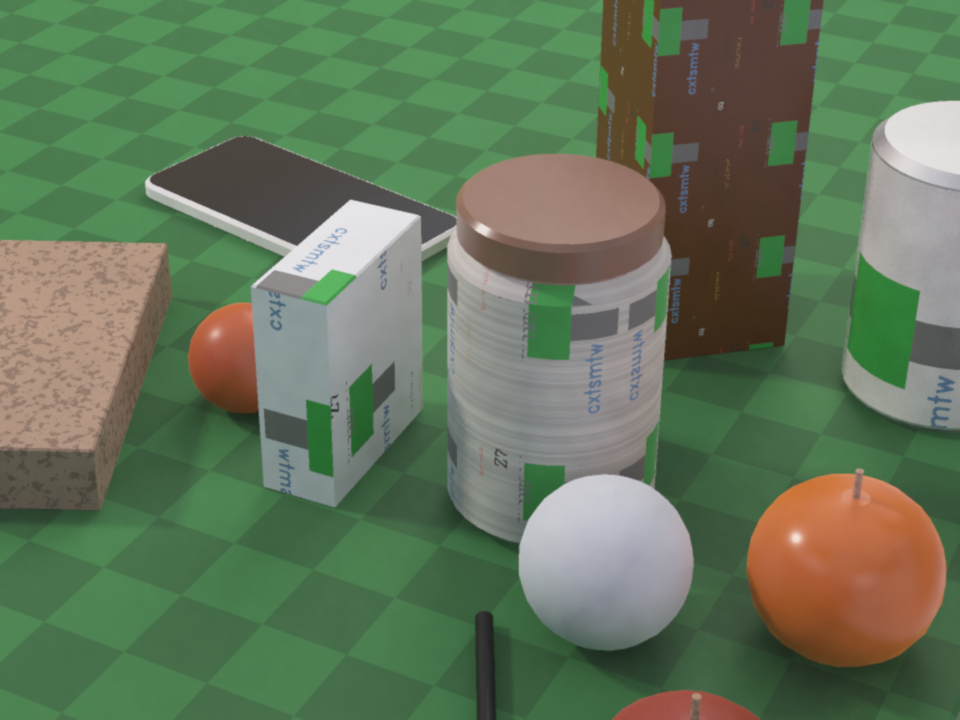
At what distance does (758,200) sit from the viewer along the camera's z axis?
0.727 metres

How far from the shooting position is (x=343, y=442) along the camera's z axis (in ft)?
2.179

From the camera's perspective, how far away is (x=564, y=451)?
62.2 centimetres

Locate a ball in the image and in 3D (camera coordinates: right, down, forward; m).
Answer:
(605, 562), at (0.039, 0.063, 0.573)

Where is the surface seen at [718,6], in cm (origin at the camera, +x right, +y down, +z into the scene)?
(8.8, -13.0, 67.9)

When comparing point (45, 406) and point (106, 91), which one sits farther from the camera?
point (106, 91)

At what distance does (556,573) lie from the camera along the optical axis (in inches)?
22.77

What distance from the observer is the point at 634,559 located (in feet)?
1.883

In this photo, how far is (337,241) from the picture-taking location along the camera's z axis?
2.173ft

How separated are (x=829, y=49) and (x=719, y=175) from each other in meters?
0.353

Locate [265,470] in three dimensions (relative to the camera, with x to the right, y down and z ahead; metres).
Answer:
(-0.079, 0.040, 0.677)

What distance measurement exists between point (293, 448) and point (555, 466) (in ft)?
0.331

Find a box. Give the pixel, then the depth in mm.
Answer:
[339, 350], 643 mm

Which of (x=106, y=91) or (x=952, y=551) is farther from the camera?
(x=106, y=91)

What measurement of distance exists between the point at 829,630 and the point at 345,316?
19.6 centimetres

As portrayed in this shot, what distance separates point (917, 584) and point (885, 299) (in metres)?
0.157

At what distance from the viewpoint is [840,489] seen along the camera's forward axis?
58.6 cm

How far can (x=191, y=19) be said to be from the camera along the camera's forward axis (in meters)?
1.067

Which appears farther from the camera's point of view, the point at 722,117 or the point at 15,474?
the point at 722,117
